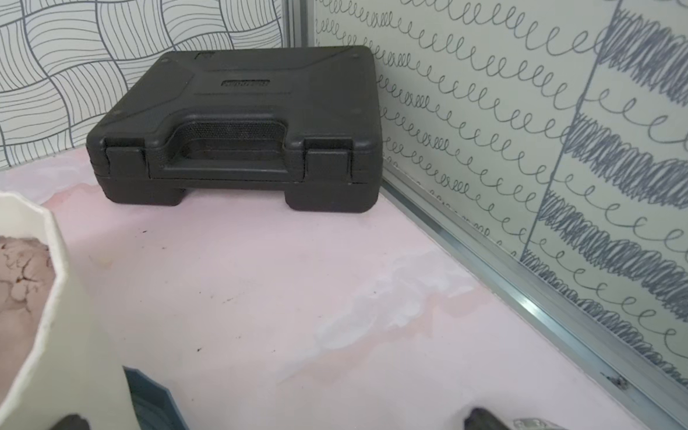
The black case at (239, 126) is at a depth of 30 cm.
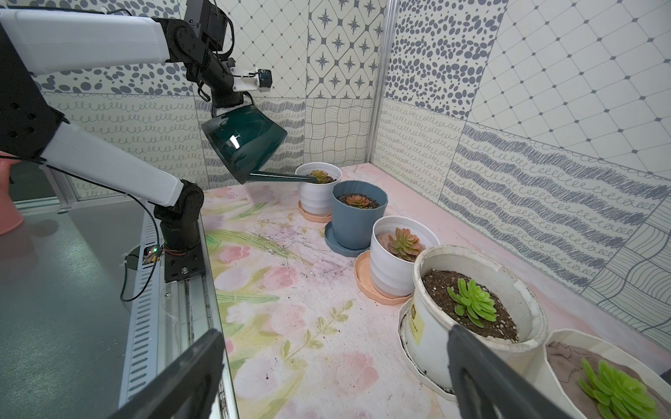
The yellow label at (415, 323) is at a depth of 36 cm.
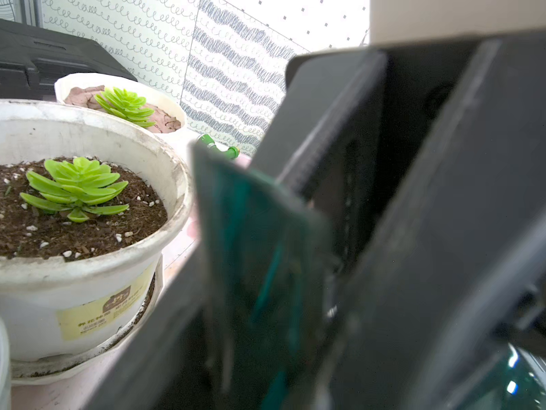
Pixel (115, 108) is at a depth of 27 cm.
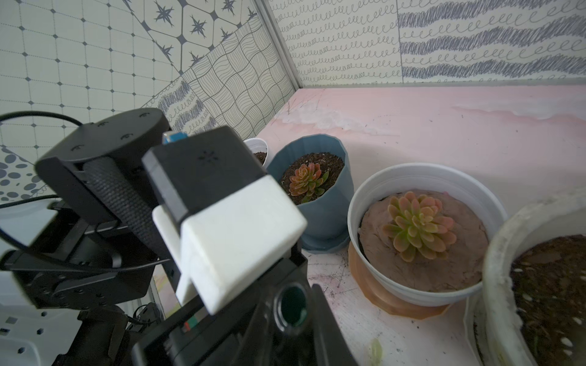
Pixel (376, 54) is at a depth of 53 cm.
